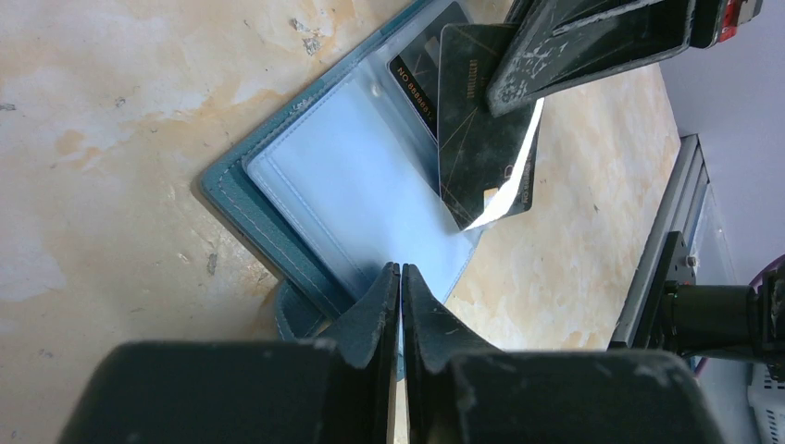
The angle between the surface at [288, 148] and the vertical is 89°.
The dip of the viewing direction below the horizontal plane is 49°.
